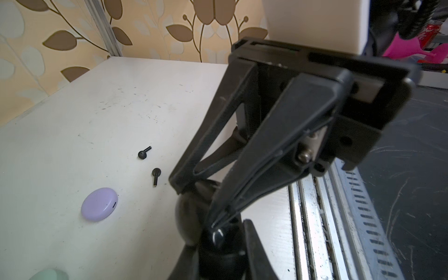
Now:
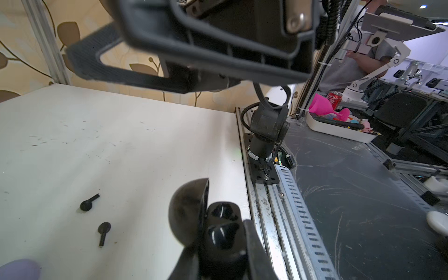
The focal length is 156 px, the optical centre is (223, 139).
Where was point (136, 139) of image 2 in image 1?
[177, 100]
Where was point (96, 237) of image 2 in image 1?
[151, 179]
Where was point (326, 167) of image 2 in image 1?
[394, 125]
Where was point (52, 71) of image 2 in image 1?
[107, 45]
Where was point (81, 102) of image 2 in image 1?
[131, 70]
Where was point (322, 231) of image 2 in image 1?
[374, 194]
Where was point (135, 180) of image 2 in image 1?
[177, 136]
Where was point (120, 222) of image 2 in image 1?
[168, 169]
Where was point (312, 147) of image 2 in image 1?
hidden
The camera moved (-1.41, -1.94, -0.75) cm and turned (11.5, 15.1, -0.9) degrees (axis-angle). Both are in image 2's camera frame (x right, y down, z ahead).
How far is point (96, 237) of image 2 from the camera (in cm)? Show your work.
Same point in image 1: (151, 179)
Lens distortion: small, but non-square pixels can throw off triangulation
Depth ≈ 23.7 cm
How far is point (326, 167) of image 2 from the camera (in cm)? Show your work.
Same point in image 1: (394, 125)
Lens distortion: small
With the camera's turn undone = (394, 125) rotated by (-11.5, -15.1, 0.9) degrees = (323, 158)
Parallax in y = 158 − 167 = -9 px, too small to triangulate
Depth ≈ 46.9 cm
